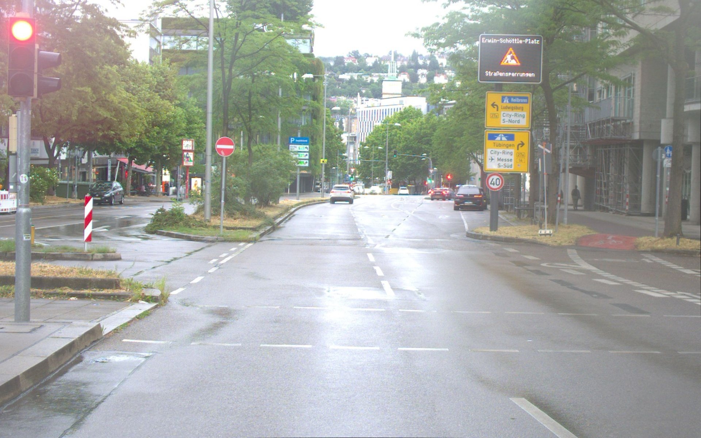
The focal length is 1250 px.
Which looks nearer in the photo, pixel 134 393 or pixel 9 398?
pixel 9 398

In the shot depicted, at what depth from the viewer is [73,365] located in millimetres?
10800

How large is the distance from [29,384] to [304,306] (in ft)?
25.5

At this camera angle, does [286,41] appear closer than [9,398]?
No

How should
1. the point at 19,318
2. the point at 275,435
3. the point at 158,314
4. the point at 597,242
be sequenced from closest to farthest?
the point at 275,435, the point at 19,318, the point at 158,314, the point at 597,242

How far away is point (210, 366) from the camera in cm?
1112

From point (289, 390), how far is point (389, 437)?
195 centimetres

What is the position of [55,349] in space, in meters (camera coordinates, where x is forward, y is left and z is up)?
(10.84, 2.54, -1.16)

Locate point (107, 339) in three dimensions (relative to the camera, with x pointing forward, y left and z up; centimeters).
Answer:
(1240, 239, -123)

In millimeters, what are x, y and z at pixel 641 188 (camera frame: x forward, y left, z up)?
(67185, -15772, 1378)

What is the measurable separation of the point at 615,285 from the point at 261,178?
110 ft

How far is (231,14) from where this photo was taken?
1914 inches

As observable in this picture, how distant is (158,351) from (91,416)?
345 cm

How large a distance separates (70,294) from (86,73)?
5967 cm

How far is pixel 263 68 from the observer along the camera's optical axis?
5735cm

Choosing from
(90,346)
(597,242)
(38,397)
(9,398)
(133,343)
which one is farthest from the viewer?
(597,242)

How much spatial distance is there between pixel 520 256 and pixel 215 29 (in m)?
23.2

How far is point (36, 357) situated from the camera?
1035cm

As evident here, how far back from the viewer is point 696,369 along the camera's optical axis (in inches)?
452

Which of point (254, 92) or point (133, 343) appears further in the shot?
point (254, 92)

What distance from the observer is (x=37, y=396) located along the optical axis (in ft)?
31.2

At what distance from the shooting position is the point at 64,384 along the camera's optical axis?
1048 centimetres

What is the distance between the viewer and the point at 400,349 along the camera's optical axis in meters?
12.6
